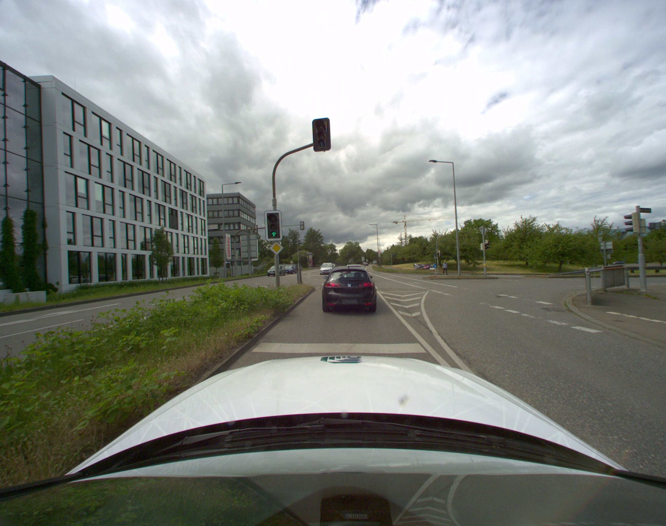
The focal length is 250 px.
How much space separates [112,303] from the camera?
10.9 m

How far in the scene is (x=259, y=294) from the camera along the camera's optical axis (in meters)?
6.76

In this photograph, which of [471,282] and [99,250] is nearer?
[471,282]

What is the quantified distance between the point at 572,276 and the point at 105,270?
43.6 metres

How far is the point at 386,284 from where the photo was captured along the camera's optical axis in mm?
17409

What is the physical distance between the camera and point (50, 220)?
2162 cm

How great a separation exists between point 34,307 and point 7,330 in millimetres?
3875

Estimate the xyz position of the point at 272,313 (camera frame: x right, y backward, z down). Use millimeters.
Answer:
(-1747, -6647, 1367)

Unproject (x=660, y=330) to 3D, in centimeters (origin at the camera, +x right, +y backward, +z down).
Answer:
(648, -500, 137)

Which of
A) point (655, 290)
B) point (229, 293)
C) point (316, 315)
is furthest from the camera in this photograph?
point (655, 290)

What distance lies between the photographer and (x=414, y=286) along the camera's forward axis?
51.2ft

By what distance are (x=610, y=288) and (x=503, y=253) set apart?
35283 millimetres

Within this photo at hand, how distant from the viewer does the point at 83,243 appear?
23.5 metres

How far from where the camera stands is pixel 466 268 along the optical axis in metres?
40.0

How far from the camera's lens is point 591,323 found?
5.81 meters

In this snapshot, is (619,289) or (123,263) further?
(123,263)

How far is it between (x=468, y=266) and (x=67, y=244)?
50.3 m

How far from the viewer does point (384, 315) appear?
7418 millimetres

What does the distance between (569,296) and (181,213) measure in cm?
4555

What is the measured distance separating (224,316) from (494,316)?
7.09 m

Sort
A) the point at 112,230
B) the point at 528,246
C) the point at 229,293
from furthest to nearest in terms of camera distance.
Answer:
the point at 528,246, the point at 112,230, the point at 229,293

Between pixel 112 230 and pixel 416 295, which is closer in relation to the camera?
pixel 416 295

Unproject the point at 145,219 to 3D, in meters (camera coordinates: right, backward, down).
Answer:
(-24.20, -31.32, -5.15)
